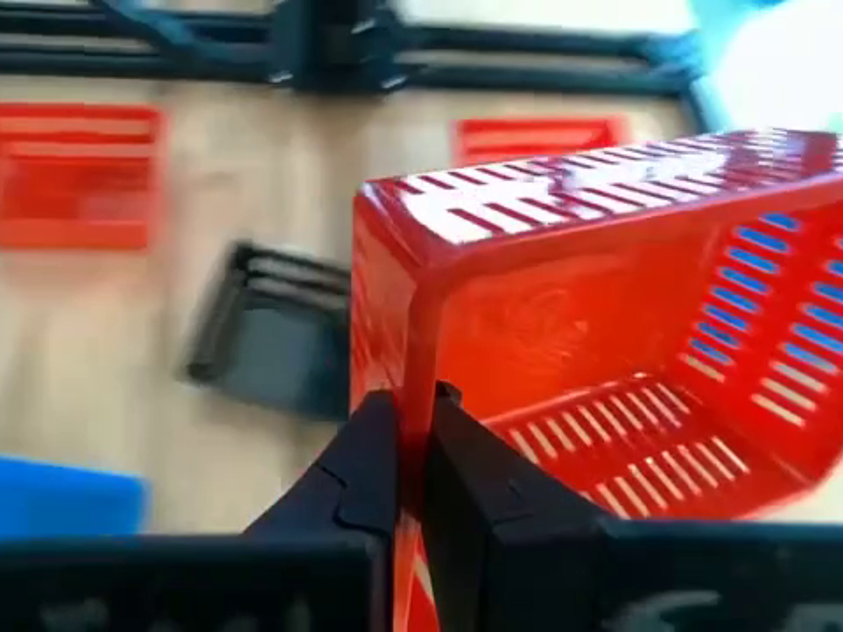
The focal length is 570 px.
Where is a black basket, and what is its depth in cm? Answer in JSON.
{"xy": [273, 336], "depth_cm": 44.8}
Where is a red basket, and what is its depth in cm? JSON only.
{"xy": [53, 176], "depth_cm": 48.9}
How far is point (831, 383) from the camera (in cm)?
17.0
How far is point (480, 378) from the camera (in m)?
0.177
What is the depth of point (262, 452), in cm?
40.9
